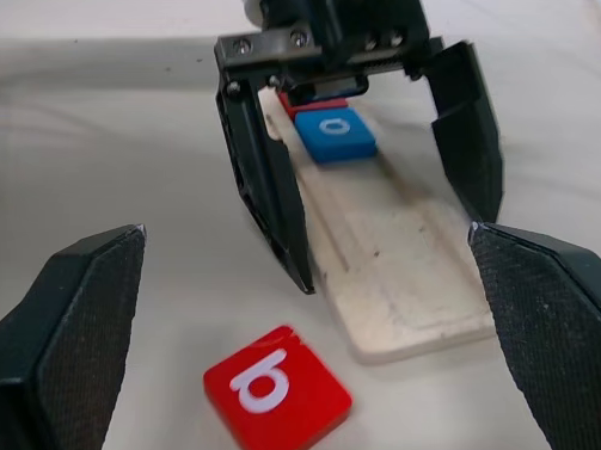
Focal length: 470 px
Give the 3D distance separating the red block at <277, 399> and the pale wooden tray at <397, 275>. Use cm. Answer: Looks like 6.5 centimetres.
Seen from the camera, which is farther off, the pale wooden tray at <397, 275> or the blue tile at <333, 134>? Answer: The blue tile lies farther out.
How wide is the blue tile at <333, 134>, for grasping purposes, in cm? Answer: It's about 3.2 centimetres across.
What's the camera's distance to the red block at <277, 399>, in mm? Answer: 126 millimetres, roughly.
